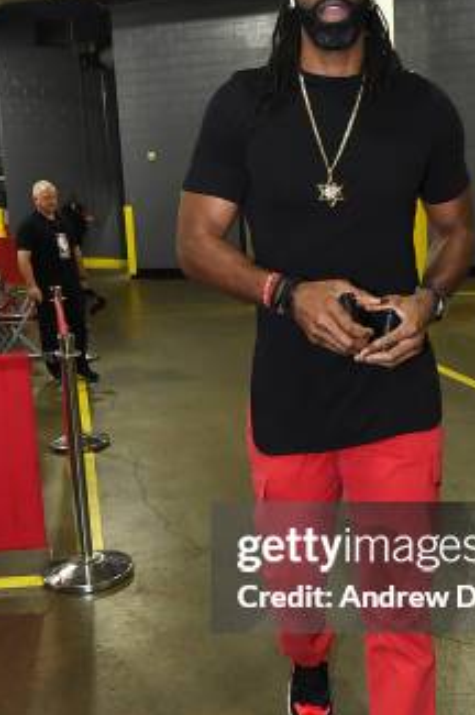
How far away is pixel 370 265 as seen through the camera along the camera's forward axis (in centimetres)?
209

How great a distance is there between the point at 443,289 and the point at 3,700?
6.61 ft

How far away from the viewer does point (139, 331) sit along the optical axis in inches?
412

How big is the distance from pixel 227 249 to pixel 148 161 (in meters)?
13.3

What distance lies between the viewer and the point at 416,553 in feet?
6.72

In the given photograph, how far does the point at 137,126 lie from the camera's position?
15.0 m

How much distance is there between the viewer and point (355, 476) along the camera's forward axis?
216 centimetres

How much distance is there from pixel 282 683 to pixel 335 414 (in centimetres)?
137

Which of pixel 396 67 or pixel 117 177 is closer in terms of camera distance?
pixel 396 67

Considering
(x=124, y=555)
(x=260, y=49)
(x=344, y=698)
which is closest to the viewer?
(x=344, y=698)

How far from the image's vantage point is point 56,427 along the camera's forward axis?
6.68 meters

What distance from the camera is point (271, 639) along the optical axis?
3.46 meters

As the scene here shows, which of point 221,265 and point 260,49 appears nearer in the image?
point 221,265

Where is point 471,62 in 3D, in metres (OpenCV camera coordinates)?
(3.04, -3.84, 12.51)

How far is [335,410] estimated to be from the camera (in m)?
2.11

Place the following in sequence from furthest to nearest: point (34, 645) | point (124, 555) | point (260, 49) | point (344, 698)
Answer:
point (260, 49), point (124, 555), point (34, 645), point (344, 698)

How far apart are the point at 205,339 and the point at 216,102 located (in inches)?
294

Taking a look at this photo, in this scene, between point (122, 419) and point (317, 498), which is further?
point (122, 419)

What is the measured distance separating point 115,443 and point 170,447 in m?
0.41

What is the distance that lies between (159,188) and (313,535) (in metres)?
13.2

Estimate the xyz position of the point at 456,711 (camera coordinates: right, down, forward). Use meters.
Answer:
(0.65, 1.05, 2.89)

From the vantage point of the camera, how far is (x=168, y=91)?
14.7m

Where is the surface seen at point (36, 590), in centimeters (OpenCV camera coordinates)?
(-81, 94, 405)
